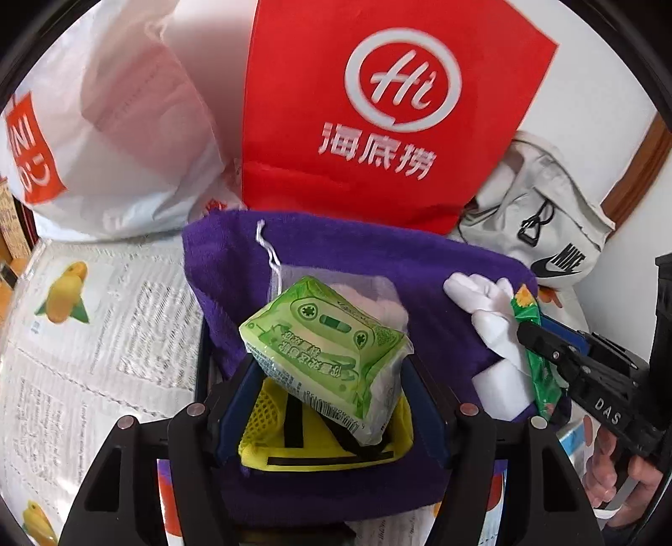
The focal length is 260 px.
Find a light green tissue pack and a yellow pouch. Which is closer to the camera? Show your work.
Light green tissue pack: at (328, 352), depth ≈ 10.4 cm
Yellow pouch: at (324, 442), depth ≈ 12.9 cm
Depths: 10.4 < 12.9
Answer: light green tissue pack
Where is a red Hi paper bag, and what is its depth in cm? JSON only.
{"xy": [378, 108], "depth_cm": 15.4}
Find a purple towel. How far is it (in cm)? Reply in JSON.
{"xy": [378, 269], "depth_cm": 22.4}
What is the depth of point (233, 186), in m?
0.23
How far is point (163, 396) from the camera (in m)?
0.13
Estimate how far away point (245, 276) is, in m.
0.18
